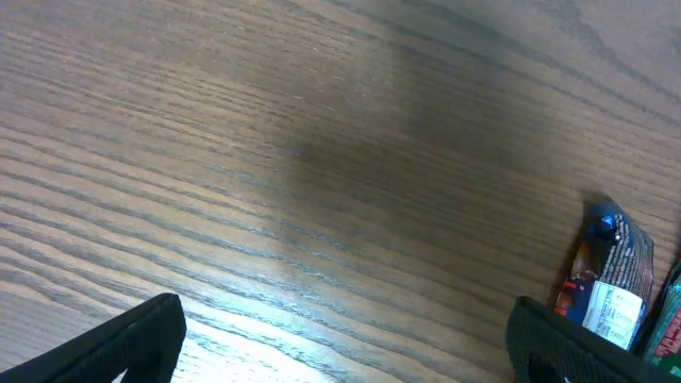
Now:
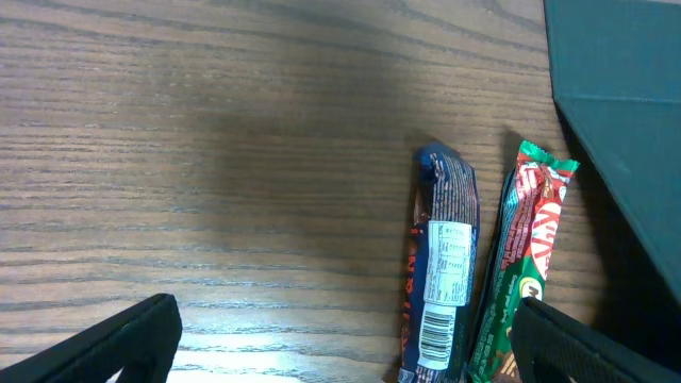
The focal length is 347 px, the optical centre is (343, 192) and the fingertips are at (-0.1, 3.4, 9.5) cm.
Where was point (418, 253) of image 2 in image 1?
[571, 309]
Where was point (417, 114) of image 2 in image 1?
[598, 168]
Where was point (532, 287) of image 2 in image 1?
out of view
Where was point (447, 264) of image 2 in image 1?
[609, 331]
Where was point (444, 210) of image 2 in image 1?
[619, 275]
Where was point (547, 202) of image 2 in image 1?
out of view
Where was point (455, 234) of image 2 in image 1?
[626, 304]
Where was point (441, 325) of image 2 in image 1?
out of view
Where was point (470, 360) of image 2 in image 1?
out of view
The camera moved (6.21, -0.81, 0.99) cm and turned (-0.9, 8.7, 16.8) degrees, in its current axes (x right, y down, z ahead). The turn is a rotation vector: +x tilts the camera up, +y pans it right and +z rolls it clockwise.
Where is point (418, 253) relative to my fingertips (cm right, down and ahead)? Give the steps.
In image 1: (571, 309)
Lens distortion: small
Without the rotation = (571, 309) rotated by (0.9, -8.7, -16.8) degrees = (522, 236)
Shift in x = 522 - 418 = 104 px
Pixels from centre = 522 - 343 = 179 px
Depth = (focal length × move right - pixels from centre × move ahead) / shift = (347 × 6.21 - 179 × 0.99) / 104 = (2154.87 - 177.21) / 104 = 1977.66 / 104 = 19.0 cm
Right of the camera = (x - centre x) × depth / focal length = (418 - 343) × 19.0 / 347 = 4.1 cm
Down from the camera = (y - centre y) × depth / focal length = (253 - 192) × 19.0 / 347 = 3.3 cm
Offset = (right, down, depth) - fingertips = (4.1, 3.3, 19.0) - (-0.1, 3.4, 9.5) = (4.2, -0.1, 9.5) cm
Would the fingertips close on that exact spot? no
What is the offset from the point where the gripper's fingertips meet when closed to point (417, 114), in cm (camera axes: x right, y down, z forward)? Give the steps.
In image 1: (598, 168)
Lens distortion: small
Without the rotation = (598, 168) rotated by (0.9, -8.7, -16.8) degrees = (509, 106)
Shift in x = 509 - 417 = 92 px
Pixels from centre = 509 - 343 = 166 px
Depth = (focal length × move right - pixels from centre × move ahead) / shift = (347 × 6.21 - 166 × 0.99) / 92 = (2154.87 - 164.34) / 92 = 1990.53 / 92 = 21.6 cm
Right of the camera = (x - centre x) × depth / focal length = (417 - 343) × 21.6 / 347 = 4.6 cm
Down from the camera = (y - centre y) × depth / focal length = (114 - 192) × 21.6 / 347 = -4.9 cm
Offset = (right, down, depth) - fingertips = (4.6, -4.9, 21.6) - (-0.1, 3.4, 9.5) = (4.7, -8.3, 12.1) cm
Would the fingertips close on that exact spot? no
